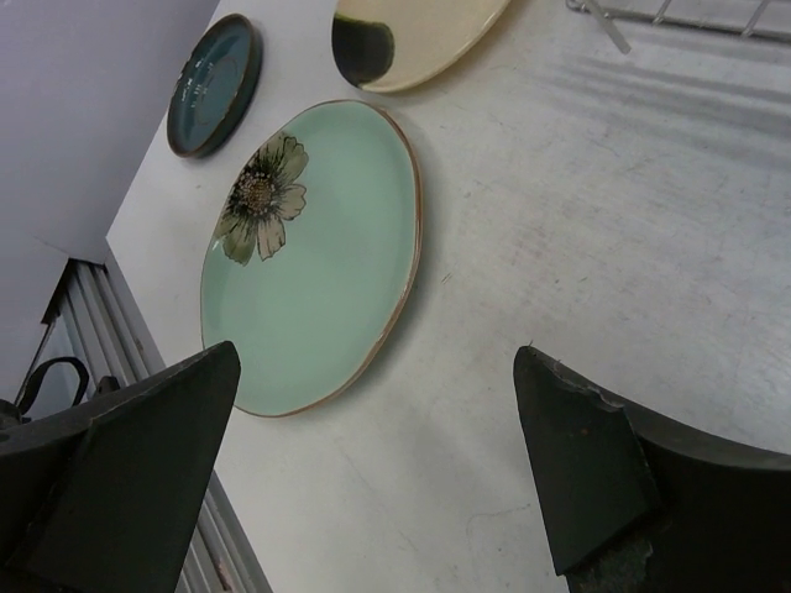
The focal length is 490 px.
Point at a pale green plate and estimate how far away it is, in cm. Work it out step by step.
Location: (312, 262)
Edge pixels: (257, 414), (367, 105)
Span in the image = √((367 - 257)² + (414 - 105)²) = 328 px
True span ≈ 19.1 cm
Distance = focal length · true span / span in the image = 490 · 19.1 / 328 = 28.5 cm
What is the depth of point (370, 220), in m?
0.289
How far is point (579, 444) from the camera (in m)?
0.102
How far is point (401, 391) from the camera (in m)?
0.250
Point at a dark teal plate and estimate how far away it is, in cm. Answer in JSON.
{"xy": [215, 87], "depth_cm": 46.4}
